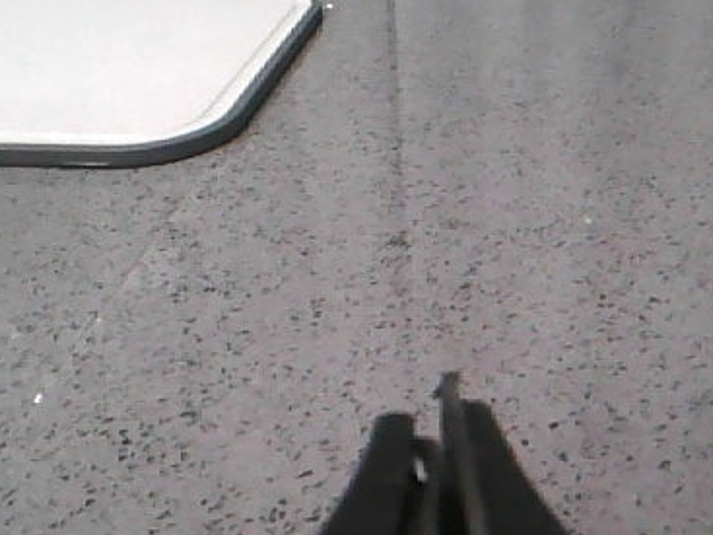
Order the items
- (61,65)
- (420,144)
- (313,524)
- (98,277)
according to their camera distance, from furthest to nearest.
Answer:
1. (61,65)
2. (420,144)
3. (98,277)
4. (313,524)

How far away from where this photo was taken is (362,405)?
248mm

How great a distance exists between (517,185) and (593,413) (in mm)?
130

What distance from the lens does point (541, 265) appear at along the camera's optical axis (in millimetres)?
301

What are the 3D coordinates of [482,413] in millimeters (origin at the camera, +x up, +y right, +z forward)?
(-17, 15, 113)

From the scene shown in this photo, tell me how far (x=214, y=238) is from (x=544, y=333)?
0.12m

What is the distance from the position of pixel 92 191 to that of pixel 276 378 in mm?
144

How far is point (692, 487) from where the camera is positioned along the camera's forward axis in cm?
21.6

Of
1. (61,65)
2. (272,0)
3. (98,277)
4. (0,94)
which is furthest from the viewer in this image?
(272,0)

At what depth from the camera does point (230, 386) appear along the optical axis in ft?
0.85

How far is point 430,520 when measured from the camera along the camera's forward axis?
9.4cm

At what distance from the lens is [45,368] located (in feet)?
0.89

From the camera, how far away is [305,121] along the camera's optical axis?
1.363 ft

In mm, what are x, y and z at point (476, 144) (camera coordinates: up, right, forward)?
(50, 49, 386)

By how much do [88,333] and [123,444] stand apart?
0.05 meters

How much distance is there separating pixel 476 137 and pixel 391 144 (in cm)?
3.6

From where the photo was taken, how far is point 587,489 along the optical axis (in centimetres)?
21.8

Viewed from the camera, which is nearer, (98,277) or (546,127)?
(98,277)

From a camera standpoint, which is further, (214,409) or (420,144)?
(420,144)

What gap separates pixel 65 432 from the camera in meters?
0.25

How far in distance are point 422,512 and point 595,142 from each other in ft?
1.02

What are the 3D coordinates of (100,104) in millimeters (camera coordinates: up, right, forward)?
(72, -113, 429)

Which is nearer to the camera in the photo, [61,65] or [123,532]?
[123,532]
